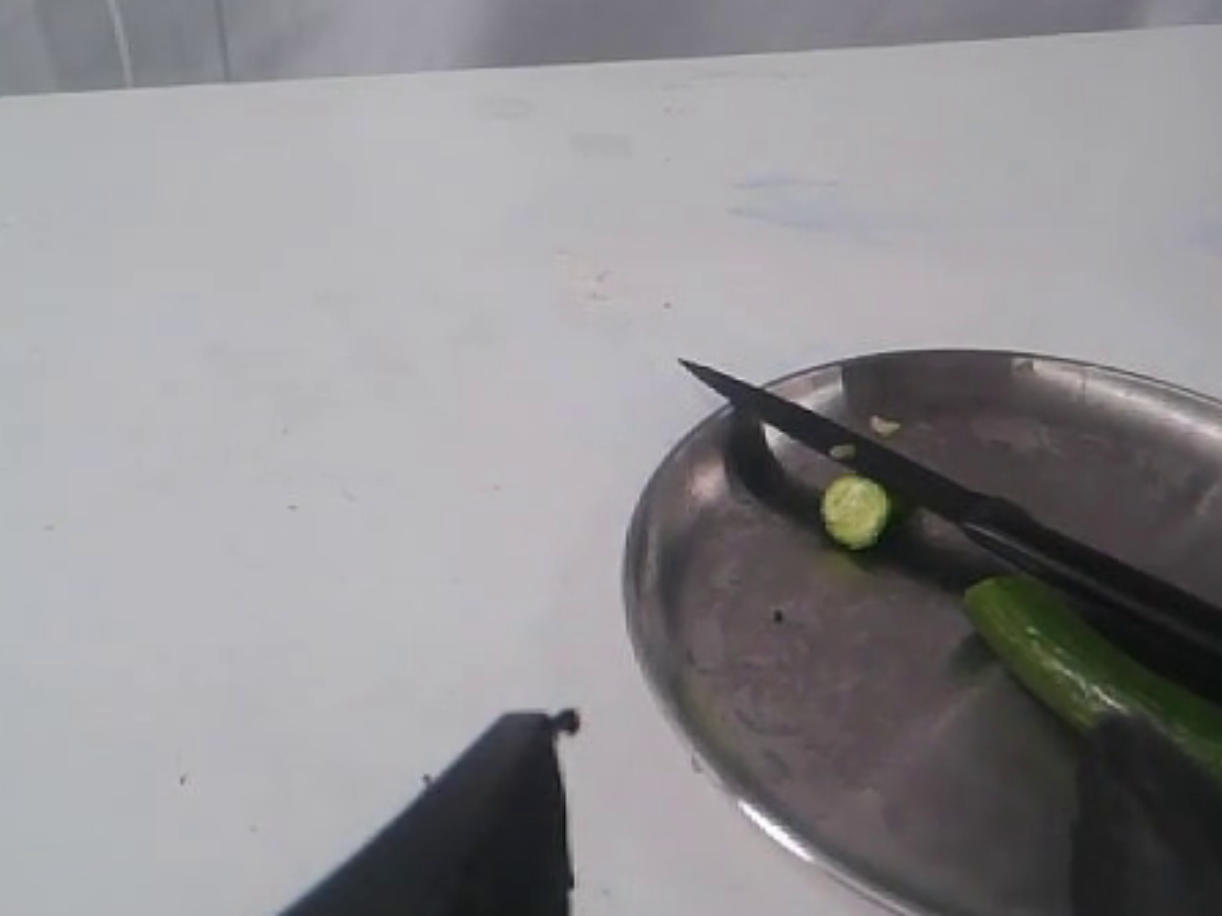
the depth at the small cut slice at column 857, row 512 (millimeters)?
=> 393 millimeters.
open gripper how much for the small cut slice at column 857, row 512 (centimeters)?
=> I'd say 2.0 centimeters.
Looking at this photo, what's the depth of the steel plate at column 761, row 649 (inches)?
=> 13.9 inches.
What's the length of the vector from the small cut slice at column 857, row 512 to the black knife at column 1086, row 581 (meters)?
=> ~0.069 meters
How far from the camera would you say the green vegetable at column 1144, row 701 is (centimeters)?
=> Close to 32.3 centimeters.
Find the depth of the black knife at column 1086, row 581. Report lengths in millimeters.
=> The camera is 372 millimeters from the black knife at column 1086, row 581.
